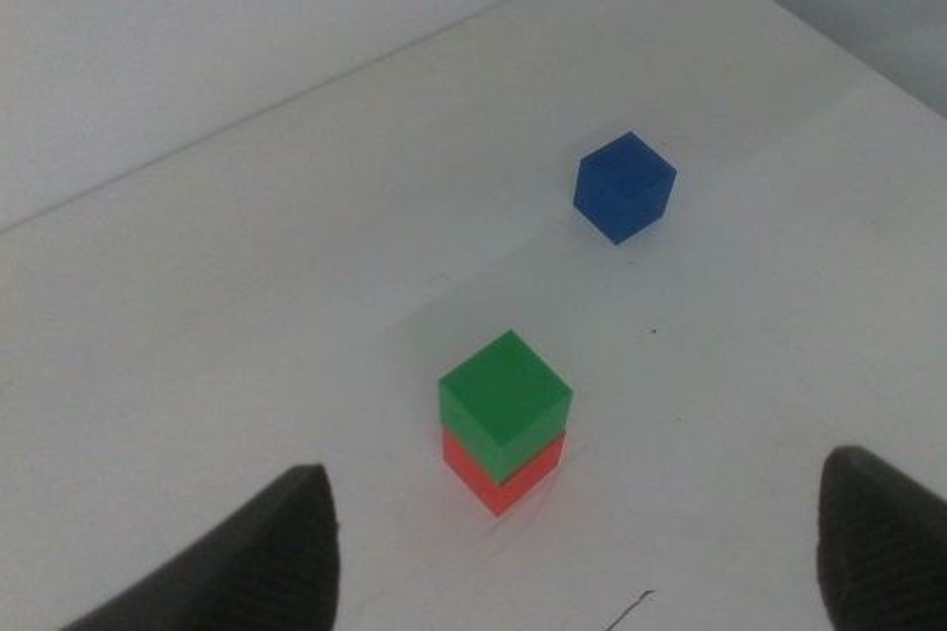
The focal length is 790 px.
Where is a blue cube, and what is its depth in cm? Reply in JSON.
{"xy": [623, 184], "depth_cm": 57.2}
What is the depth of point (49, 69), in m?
0.49
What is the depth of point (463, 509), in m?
0.48
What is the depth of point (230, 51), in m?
0.57
